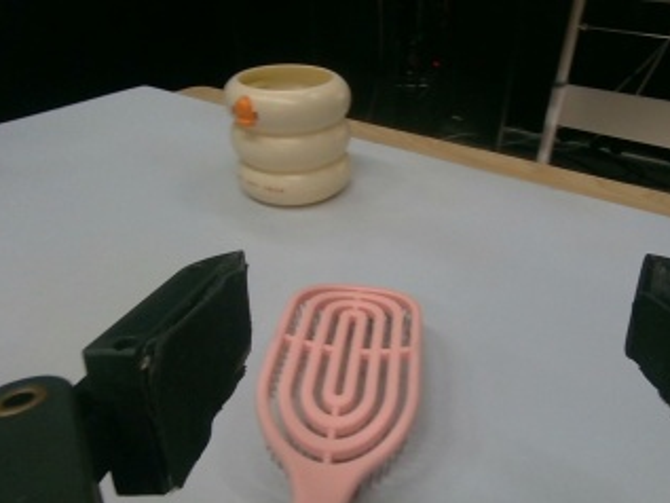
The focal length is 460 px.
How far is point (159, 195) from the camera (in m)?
0.41
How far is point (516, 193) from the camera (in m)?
0.43
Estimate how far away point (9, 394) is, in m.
0.06
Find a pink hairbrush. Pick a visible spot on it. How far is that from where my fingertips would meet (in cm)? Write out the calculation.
Where the fingertips would meet: at (428, 279), depth ≈ 11.2 cm
Pink hairbrush: at (339, 394), depth ≈ 21.1 cm
Ahead = object depth - fingertip depth = 21.1 - 11.2 = 9.9 cm
Right of the fingertips ≈ -3.3 cm
Down from the fingertips ≈ 5.8 cm
Distance = sqrt(ahead^2 + right^2 + down^2) = sqrt(9.9^2 + (-3.3)^2 + 5.8^2) = 11.9 cm
